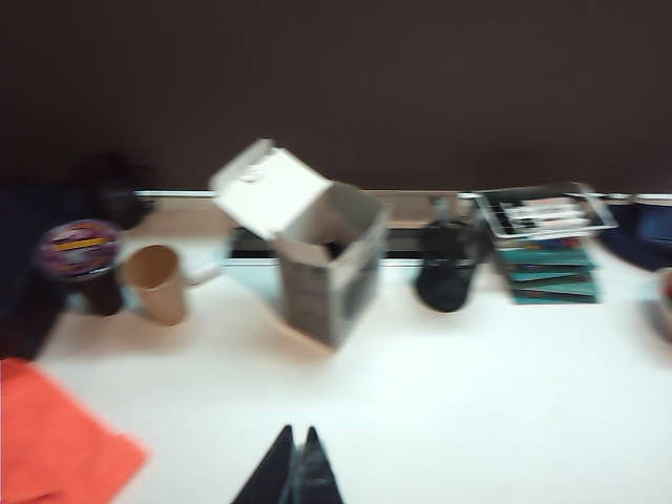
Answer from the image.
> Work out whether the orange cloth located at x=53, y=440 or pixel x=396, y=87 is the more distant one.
Pixel x=396, y=87.
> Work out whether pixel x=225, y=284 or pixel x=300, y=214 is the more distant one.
Pixel x=225, y=284.
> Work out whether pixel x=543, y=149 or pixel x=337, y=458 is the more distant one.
Pixel x=543, y=149.
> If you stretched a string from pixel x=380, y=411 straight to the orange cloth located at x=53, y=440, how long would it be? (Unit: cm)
36.9 centimeters.
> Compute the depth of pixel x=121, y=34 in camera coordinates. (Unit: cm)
59.2 centimeters.
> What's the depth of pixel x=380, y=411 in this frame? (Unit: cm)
56.8 centimeters.
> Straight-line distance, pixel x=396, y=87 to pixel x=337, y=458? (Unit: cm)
47.5 centimeters.
